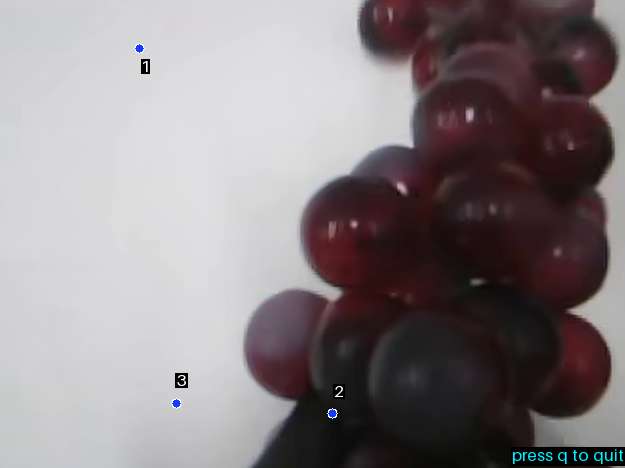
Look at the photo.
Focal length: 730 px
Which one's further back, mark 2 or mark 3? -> Mark 3 is further away.
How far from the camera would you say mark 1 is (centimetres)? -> The depth is 22.0 centimetres.
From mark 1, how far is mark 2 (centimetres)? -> Roughly 15.0 centimetres.
